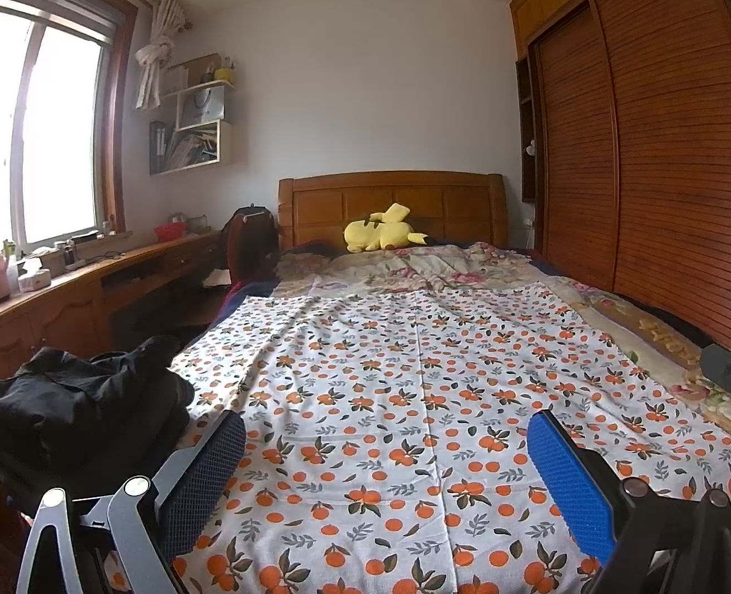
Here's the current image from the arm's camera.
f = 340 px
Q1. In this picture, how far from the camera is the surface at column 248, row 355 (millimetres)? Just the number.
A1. 866

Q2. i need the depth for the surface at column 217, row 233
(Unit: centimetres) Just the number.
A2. 218.1

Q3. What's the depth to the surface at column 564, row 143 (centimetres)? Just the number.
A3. 142.4

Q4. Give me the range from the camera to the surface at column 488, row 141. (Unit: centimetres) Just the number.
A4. 211.6

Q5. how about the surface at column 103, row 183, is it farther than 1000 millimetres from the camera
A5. yes

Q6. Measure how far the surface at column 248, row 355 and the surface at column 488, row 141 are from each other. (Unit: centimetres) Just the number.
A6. 210.9

